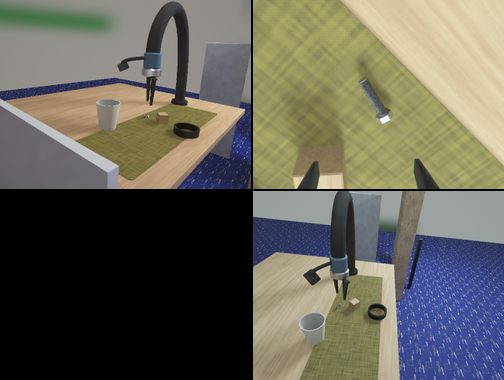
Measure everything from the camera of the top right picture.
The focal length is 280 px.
(1) Can you tell how far the point at (x=352, y=134) is from the camera?
Solution: 9.7 inches.
(2) Find the distance between the bolt @ (x=375, y=101) and the camera.
Solution: 8.8 inches.
(3) What's the distance from my viewpoint to the cube @ (x=328, y=175)?
Solution: 8.5 inches.
(4) How far is the point at (x=503, y=35) from me, looking through this camera?
Solution: 8.7 inches.
(5) I'd like the distance from the camera to the point at (x=359, y=4).
Solution: 8.0 inches.
(6) Tell me: the point at (x=415, y=135) or the point at (x=401, y=45), which is nearer the camera?
Solution: The point at (x=401, y=45).
(7) Work out how far the point at (x=431, y=168) is from the camera's viewpoint.
Solution: 10.6 inches.
